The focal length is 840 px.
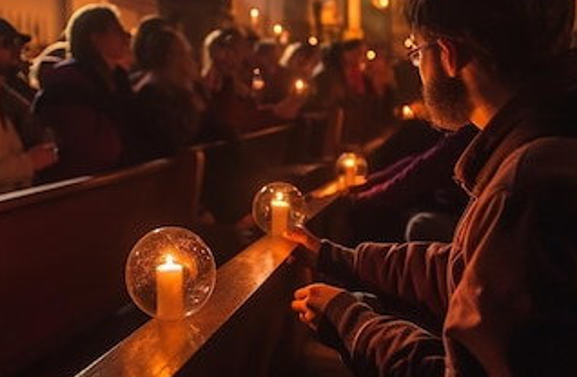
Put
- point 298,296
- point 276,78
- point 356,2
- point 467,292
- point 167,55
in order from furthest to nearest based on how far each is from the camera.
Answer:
point 356,2 → point 276,78 → point 167,55 → point 298,296 → point 467,292

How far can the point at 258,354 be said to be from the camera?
2.87 meters

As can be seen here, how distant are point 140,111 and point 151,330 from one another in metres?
2.80

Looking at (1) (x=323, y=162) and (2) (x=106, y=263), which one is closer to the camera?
(2) (x=106, y=263)

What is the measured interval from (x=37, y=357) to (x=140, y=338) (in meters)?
1.54

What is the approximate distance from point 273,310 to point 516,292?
1539 mm

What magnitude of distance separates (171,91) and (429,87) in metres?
3.15

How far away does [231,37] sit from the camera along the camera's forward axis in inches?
251

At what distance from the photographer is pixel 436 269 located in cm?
214

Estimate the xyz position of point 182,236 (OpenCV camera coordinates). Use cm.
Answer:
(-25, 11, 202)

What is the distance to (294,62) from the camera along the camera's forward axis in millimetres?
8786

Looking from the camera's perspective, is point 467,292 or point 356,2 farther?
point 356,2

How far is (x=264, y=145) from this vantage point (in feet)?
19.9

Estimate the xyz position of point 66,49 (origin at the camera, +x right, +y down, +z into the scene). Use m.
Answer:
(-1.50, -0.93, 5.57)

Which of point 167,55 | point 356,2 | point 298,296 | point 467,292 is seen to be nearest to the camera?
point 467,292

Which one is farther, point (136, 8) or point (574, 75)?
point (136, 8)

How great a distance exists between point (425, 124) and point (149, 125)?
1.57m

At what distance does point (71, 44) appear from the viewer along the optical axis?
4.23 m

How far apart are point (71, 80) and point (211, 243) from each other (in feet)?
3.68

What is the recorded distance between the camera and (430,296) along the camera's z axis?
2.15 metres

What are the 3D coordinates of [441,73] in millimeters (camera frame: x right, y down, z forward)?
(291, -220, 1616)

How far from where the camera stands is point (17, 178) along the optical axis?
3.63 m

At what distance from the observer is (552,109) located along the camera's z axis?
1.40 metres
